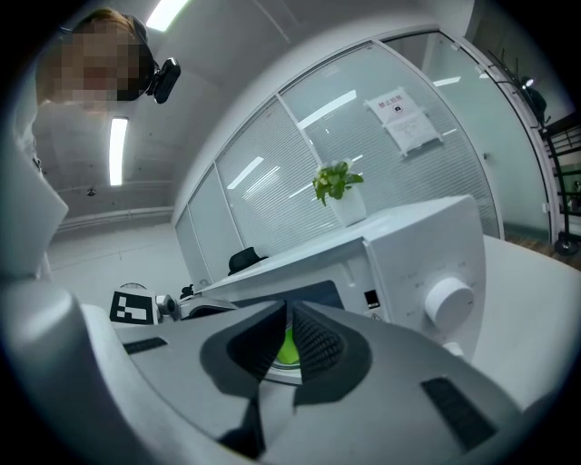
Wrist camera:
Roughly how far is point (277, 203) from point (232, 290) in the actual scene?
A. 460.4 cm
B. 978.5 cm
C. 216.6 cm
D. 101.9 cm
D
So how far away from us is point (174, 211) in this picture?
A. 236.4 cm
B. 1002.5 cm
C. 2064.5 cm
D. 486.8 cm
A
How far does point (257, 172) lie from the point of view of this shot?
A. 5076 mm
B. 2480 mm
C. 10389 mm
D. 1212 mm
D
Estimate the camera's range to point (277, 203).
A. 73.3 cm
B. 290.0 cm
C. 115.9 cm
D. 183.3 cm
C
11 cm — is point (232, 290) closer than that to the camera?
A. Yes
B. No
B
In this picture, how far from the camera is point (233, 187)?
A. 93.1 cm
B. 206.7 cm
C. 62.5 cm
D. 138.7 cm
D
